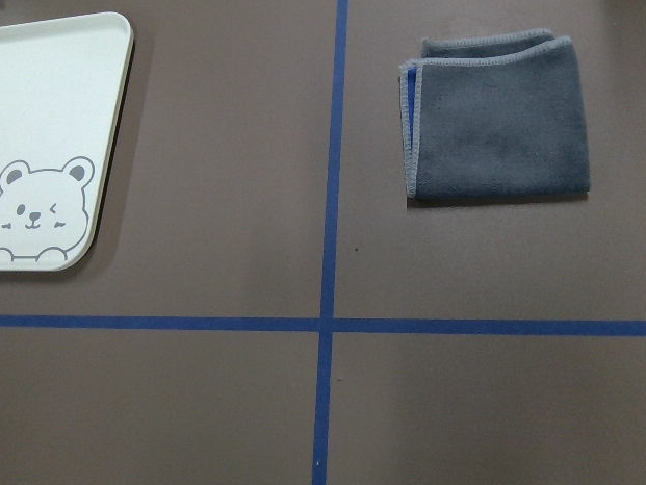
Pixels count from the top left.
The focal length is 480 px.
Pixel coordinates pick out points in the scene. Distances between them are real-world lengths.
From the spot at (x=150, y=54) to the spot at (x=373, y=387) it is 37.2 centimeters.
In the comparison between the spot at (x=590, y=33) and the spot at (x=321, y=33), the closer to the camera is the spot at (x=590, y=33).
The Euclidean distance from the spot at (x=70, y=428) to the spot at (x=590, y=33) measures 50.7 centimeters.
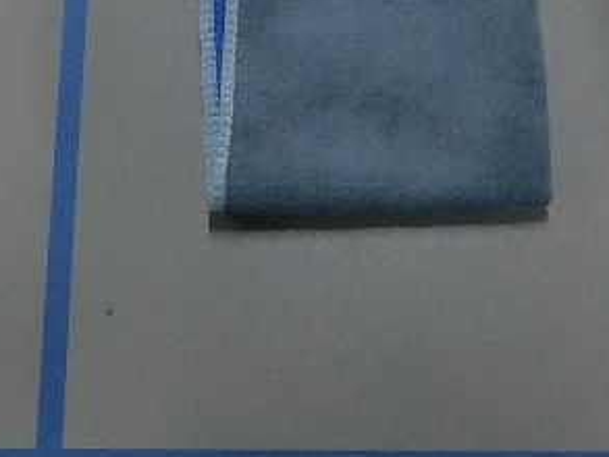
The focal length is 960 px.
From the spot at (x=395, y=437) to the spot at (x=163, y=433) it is 8.3 centimeters.
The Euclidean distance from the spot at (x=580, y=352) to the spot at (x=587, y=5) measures 13.8 centimeters.
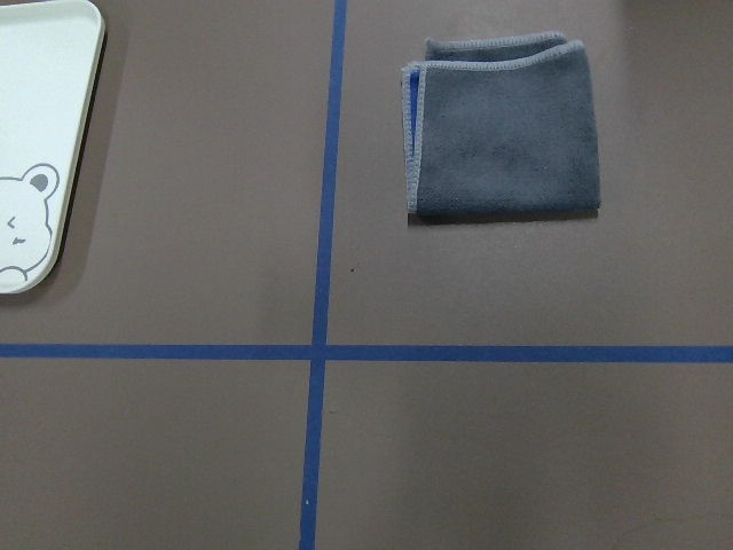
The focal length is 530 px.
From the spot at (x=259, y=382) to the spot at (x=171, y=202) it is 15.6 centimeters.
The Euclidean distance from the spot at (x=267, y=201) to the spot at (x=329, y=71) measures 11.5 centimeters.
